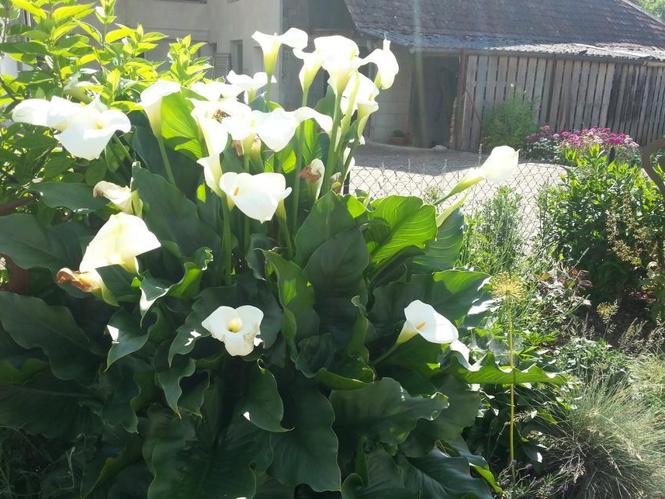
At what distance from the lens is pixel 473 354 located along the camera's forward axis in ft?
8.60

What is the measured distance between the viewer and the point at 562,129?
16889 millimetres

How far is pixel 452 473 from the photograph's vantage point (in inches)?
85.0

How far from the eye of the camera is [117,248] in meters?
1.58

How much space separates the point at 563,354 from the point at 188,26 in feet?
64.5

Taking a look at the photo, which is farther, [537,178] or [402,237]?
[537,178]

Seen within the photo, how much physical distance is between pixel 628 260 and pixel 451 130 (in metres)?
12.2

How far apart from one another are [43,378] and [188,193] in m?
0.80

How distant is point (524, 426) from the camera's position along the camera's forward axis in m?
2.87

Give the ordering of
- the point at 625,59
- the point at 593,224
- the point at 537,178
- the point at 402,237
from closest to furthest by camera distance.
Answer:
1. the point at 402,237
2. the point at 593,224
3. the point at 537,178
4. the point at 625,59

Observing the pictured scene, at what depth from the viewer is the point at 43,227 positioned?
202 centimetres

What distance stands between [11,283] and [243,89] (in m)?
1.05

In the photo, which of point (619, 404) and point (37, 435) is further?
point (619, 404)

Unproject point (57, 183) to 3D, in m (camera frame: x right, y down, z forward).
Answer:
(-0.89, -0.21, 2.00)

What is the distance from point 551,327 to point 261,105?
8.53ft

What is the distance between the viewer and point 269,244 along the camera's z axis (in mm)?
2080

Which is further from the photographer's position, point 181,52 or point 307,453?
point 181,52

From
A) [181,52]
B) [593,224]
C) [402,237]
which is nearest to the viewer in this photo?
[402,237]

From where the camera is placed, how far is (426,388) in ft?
6.83

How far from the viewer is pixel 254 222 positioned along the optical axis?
85.2 inches

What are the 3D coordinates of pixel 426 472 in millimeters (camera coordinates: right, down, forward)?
(326, 776, 2175)

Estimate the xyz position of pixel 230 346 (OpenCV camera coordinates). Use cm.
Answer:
(-26, 25, 157)

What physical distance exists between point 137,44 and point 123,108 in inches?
15.4
